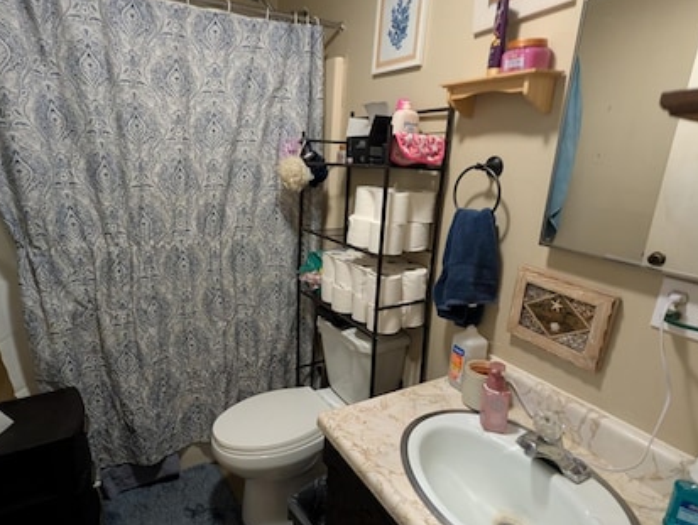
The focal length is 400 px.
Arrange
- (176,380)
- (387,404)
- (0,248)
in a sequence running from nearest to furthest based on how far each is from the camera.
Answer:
1. (387,404)
2. (0,248)
3. (176,380)

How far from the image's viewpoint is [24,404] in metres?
1.31

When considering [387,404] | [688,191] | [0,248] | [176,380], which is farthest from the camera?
[176,380]

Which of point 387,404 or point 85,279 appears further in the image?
point 85,279

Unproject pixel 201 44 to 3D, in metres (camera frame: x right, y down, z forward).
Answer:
(-0.56, -0.82, 1.50)

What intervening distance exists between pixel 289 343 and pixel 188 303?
0.52 m

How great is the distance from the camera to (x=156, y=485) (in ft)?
5.73

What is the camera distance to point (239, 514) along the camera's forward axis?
1638mm

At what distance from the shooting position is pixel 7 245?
1.33 metres

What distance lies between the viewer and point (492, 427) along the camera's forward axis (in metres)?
1.04

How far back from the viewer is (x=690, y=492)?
77 centimetres

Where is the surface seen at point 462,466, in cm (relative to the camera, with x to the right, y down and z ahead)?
(28, 52, 104)

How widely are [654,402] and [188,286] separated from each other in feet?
5.05

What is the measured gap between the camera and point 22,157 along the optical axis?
125 centimetres

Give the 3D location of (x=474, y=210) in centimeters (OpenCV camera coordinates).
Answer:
(36, -15, 122)

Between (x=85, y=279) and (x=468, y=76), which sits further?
(x=85, y=279)

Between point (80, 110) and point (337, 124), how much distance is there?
38.8 inches

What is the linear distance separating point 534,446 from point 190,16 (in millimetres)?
1745

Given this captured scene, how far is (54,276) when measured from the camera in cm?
137

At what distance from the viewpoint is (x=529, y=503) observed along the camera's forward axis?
96cm

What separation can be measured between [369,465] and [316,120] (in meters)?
1.40

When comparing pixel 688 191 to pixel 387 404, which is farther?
pixel 387 404

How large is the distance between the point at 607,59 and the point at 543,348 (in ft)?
2.28
